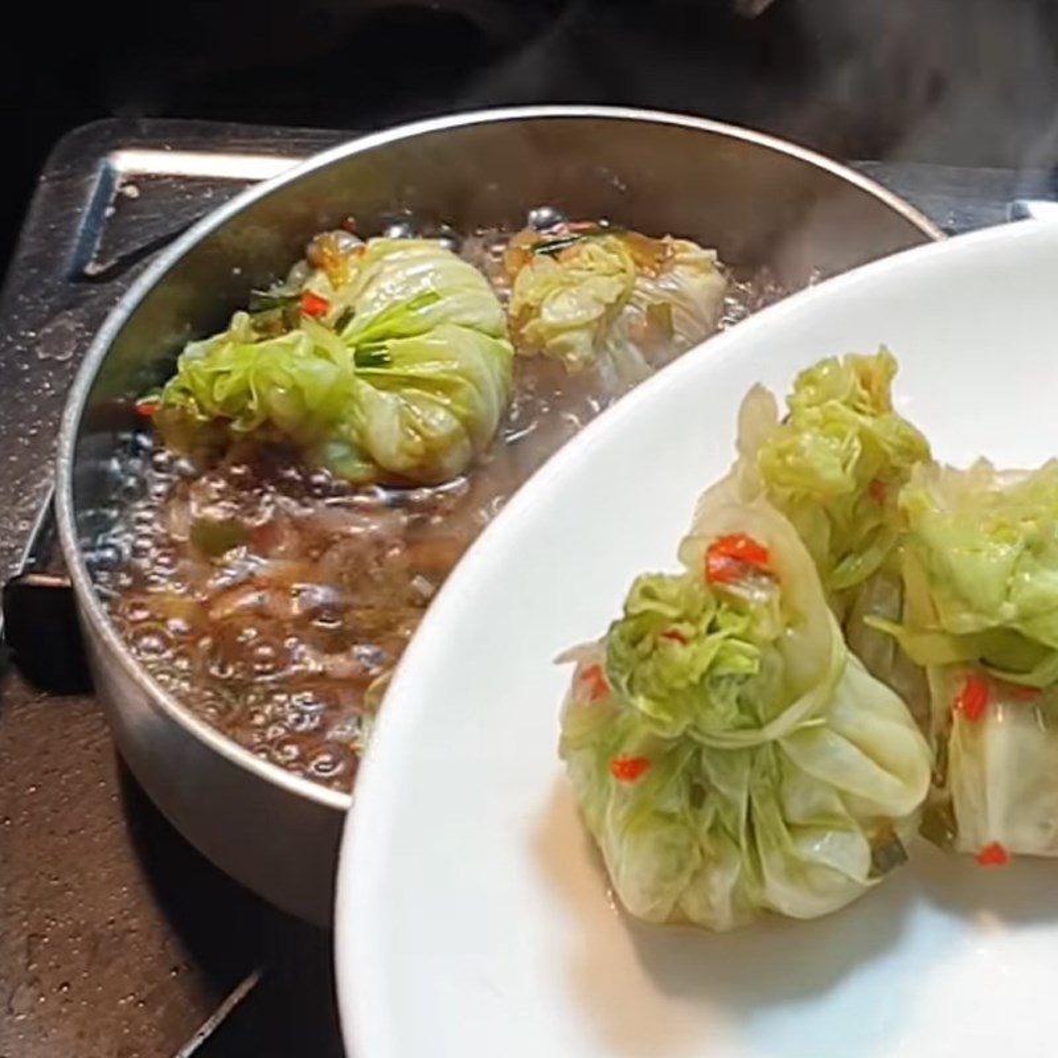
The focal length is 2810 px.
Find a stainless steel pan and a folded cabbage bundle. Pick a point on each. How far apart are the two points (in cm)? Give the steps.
Stainless steel pan: pixel (460, 193), depth ≈ 76.8 cm
Folded cabbage bundle: pixel (738, 737), depth ≈ 45.5 cm
Offset in the image plane ≈ 13.6 cm
Depth offset = 76.8 − 45.5 = 31.3 cm
Straight-line distance = √(offset in the image plane² + depth offset²) = √(13.6² + 31.3²) = 34.1 cm
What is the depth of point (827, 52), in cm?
94.6
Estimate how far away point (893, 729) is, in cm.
46.7
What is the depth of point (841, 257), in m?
0.74
